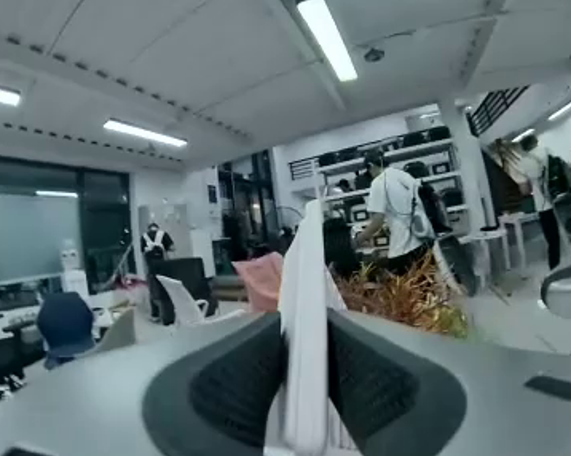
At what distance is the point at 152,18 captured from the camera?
1.302 m

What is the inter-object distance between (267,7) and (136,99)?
1728 millimetres

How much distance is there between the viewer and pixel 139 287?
3338 millimetres

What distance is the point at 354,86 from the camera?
2.775 m

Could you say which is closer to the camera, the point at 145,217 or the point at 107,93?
the point at 107,93

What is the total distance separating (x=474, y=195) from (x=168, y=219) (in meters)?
4.800

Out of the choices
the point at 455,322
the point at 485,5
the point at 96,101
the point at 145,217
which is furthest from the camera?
the point at 145,217

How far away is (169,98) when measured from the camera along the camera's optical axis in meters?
2.465

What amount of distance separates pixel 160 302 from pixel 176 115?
2.210 metres

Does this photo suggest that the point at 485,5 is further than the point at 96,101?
No

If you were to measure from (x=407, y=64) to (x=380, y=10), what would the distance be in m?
1.059

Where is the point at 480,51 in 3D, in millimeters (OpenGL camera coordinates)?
(2176, 1881, -1752)

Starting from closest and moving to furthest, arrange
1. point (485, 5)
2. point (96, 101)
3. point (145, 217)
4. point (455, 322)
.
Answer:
point (455, 322) < point (485, 5) < point (96, 101) < point (145, 217)

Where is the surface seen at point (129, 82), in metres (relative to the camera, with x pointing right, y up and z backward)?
(-1.664, 1.485, -1.995)

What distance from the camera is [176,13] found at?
4.328 feet

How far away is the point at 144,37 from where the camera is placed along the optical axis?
4.839 feet

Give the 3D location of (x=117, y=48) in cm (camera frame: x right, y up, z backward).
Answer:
(-150.4, 151.6, -150.4)

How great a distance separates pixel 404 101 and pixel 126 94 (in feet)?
11.783

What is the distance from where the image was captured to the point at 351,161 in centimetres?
304.4

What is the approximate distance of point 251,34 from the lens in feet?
5.577

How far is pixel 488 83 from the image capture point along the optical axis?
7.313ft

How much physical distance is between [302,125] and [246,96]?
1.158 meters

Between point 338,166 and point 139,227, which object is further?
point 139,227
